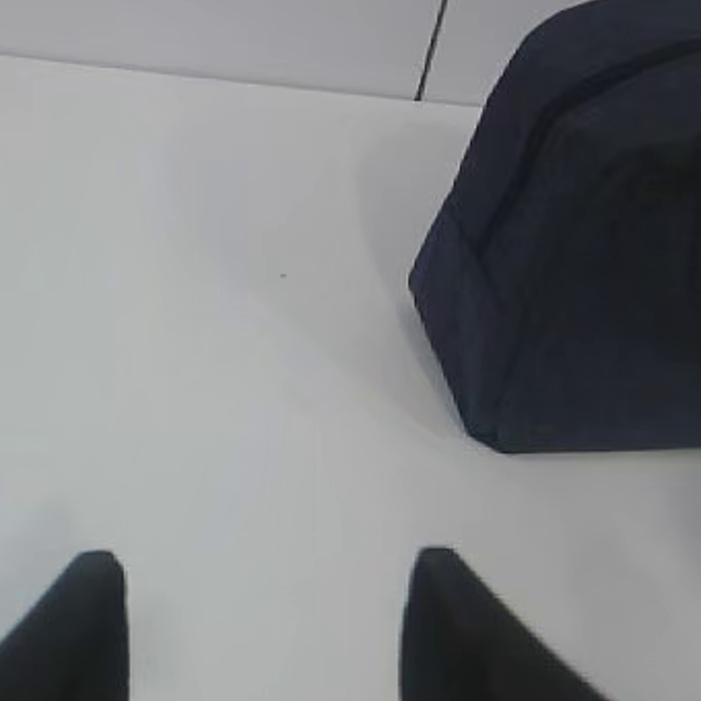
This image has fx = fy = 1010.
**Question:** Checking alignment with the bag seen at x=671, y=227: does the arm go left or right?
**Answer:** right

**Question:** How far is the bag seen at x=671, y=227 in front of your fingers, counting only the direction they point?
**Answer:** 258 millimeters

